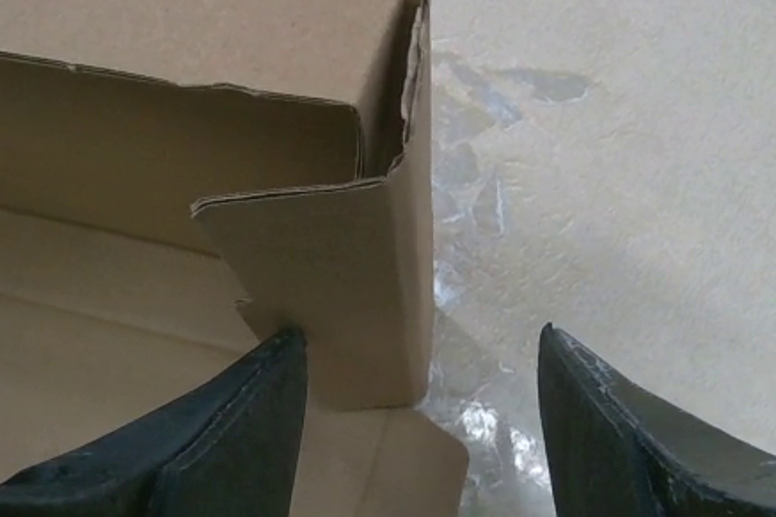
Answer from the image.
Relative to the gripper, the box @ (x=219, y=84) is on the left.
